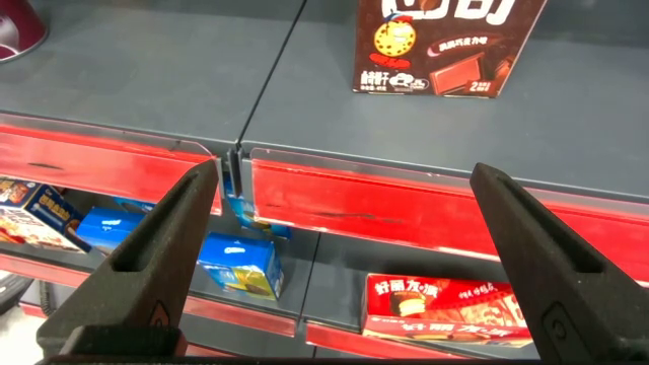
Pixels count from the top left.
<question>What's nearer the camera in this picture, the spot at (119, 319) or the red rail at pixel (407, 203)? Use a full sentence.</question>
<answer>Of the spot at (119, 319) and the red rail at pixel (407, 203), the lower depth value goes to the spot at (119, 319).</answer>
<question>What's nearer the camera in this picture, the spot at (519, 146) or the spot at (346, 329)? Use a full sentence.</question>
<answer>Of the spot at (519, 146) and the spot at (346, 329), the lower depth value goes to the spot at (519, 146).</answer>
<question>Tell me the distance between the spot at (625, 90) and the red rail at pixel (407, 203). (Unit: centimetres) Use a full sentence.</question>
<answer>distance from the spot at (625, 90) to the red rail at pixel (407, 203) is roughly 16.6 cm</answer>
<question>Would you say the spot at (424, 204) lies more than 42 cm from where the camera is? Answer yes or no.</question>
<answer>No.</answer>
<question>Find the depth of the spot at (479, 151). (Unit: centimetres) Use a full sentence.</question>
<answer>The distance from the camera to the spot at (479, 151) comes out to 19.3 cm.</answer>
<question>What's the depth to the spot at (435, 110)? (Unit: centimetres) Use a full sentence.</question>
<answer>The camera is separated from the spot at (435, 110) by 21.2 cm.</answer>
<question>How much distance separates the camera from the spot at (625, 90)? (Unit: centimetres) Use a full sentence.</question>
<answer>The spot at (625, 90) sits 21.4 cm from the camera.</answer>
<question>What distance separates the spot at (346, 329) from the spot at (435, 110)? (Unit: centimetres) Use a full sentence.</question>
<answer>The distance from the spot at (346, 329) to the spot at (435, 110) is 42.7 cm.</answer>
